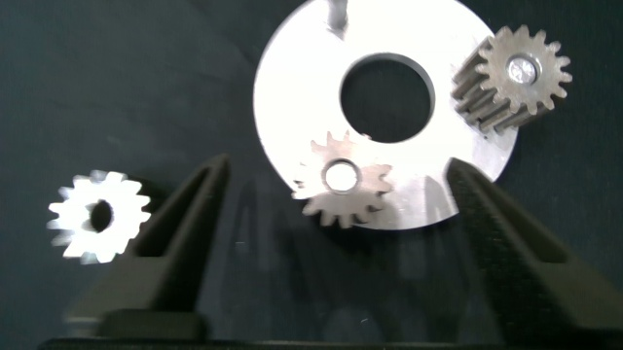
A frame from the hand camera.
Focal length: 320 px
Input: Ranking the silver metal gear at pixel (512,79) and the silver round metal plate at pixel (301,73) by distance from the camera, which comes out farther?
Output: The silver round metal plate
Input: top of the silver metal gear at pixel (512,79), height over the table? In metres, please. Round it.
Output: 0.03 meters
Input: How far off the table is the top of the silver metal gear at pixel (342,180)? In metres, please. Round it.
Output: 0.04 meters
